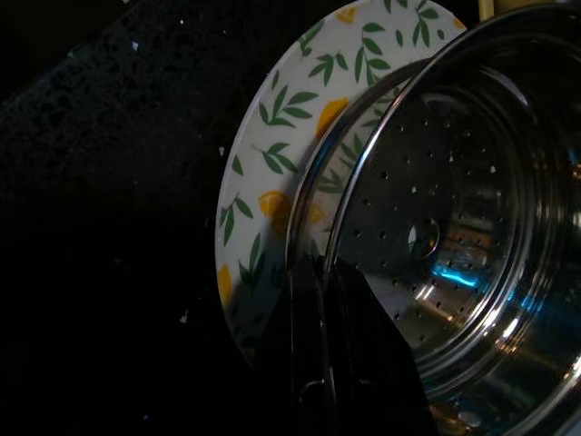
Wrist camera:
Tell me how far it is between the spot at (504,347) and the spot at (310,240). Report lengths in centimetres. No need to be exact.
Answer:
12 cm.
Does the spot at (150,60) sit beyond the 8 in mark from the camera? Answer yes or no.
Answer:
No.
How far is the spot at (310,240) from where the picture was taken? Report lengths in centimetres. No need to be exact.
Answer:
12 cm.
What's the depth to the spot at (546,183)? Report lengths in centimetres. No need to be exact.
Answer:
17 cm.
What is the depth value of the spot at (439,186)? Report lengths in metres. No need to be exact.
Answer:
0.17 m.
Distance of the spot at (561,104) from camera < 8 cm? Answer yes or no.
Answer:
No.
